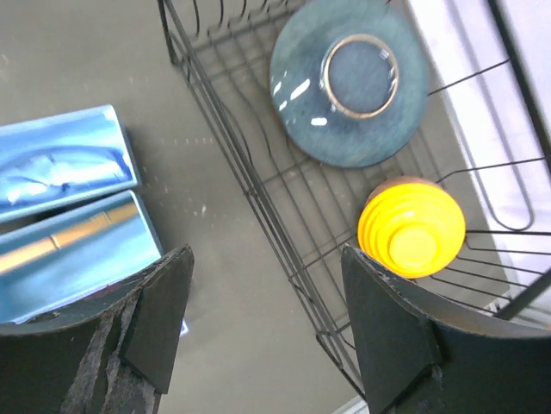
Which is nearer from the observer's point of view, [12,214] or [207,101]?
[12,214]

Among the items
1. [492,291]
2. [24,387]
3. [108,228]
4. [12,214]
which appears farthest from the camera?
[492,291]

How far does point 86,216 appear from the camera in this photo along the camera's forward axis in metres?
0.332

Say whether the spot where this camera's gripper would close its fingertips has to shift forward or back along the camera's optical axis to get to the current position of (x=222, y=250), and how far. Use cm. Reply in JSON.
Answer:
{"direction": "forward", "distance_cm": 26.4}

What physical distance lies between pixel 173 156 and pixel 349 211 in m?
0.234

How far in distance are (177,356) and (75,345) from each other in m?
0.377

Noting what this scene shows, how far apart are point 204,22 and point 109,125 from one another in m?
0.169

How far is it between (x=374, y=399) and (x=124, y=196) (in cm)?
28.5

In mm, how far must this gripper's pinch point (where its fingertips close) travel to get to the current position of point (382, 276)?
56

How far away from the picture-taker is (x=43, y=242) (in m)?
0.315

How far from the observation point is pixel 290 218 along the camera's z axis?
43.7cm

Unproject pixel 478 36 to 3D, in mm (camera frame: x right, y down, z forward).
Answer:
(261, -223, 430)

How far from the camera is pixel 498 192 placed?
48.6 cm

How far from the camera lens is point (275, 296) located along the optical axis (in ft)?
1.421

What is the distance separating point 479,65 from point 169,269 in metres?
0.492

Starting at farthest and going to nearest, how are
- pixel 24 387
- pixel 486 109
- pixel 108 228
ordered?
pixel 486 109 → pixel 108 228 → pixel 24 387

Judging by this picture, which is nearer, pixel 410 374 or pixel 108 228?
pixel 410 374

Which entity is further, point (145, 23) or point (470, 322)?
point (145, 23)

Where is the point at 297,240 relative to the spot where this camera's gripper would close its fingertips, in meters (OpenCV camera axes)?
(0.032, 0.019, 0.291)

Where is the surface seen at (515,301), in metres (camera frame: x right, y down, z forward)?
(0.257, 0.098, 0.357)

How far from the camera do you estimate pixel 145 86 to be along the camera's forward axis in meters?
0.385

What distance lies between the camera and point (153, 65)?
387 millimetres

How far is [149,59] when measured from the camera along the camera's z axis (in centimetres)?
38.6

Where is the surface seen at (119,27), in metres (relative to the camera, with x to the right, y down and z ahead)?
(-0.176, -0.206, 0.376)

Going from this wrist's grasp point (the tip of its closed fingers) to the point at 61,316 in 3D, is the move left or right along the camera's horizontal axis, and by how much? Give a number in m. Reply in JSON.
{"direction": "left", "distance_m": 0.045}

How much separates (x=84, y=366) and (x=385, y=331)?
0.253ft

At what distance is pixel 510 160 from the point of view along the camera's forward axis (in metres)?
0.451
